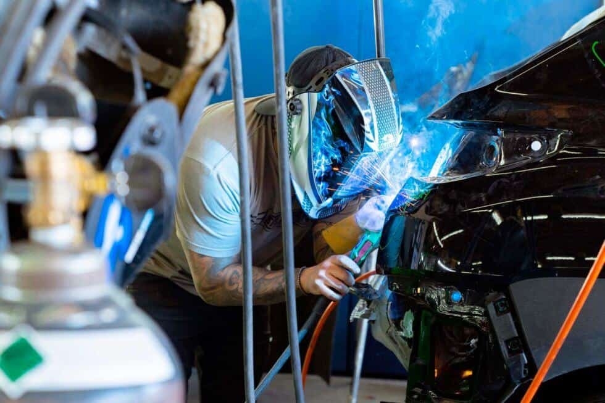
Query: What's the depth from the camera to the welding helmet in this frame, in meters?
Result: 2.13 metres
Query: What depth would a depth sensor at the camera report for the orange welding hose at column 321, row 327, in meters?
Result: 2.33 metres
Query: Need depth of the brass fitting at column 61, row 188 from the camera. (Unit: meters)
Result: 1.11 metres
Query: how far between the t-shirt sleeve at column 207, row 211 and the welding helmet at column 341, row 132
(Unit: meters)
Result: 0.32 metres
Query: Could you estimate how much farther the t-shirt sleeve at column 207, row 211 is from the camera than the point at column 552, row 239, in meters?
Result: 0.32 metres
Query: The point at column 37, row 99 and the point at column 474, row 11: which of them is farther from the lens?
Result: the point at column 474, row 11
